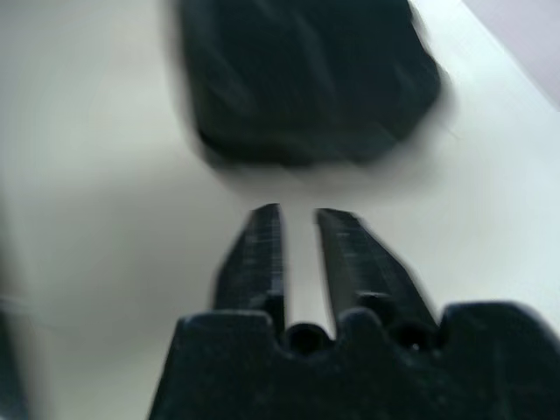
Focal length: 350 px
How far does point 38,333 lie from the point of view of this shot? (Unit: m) Close to 0.141 m.
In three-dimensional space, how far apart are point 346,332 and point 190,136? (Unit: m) roughly 0.155 m
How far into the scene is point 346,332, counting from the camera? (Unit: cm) Its depth is about 6.1 cm.
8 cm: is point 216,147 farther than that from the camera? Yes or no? Yes.
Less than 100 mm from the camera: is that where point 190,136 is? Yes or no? No.
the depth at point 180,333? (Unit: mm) It's about 60 mm away.
